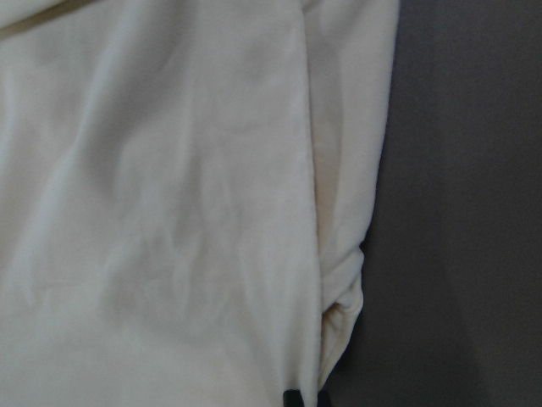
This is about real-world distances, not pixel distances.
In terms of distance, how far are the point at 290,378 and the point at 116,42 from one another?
163mm

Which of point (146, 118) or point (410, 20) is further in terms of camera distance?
point (146, 118)

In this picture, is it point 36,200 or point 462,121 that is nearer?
point 462,121

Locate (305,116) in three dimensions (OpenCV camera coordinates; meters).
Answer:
(0.014, -0.036, 0.163)

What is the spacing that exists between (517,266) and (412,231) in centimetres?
4.1

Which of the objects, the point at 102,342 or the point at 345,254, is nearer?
the point at 345,254

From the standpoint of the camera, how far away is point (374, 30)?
0.502ft

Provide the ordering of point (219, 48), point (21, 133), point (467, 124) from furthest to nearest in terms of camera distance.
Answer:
point (21, 133), point (219, 48), point (467, 124)

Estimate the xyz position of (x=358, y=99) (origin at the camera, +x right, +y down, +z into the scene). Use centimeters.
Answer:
(3.5, -4.1, 15.8)

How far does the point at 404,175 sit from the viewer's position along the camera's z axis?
0.155 meters

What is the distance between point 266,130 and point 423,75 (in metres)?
0.066

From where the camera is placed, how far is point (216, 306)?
6.84 inches

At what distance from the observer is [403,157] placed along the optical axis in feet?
0.507

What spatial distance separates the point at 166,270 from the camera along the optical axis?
7.07 inches

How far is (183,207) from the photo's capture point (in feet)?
0.578

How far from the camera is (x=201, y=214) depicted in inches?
6.92

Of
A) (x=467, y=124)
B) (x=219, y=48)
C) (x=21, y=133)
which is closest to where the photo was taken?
(x=467, y=124)

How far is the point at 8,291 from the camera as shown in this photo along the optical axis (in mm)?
199

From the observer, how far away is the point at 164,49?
0.171 meters

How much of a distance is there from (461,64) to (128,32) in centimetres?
13.8

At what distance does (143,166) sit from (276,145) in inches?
2.48

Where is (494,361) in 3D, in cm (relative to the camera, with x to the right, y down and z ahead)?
(8.9, 6.3, 15.5)

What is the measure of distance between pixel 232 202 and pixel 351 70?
7.4 centimetres
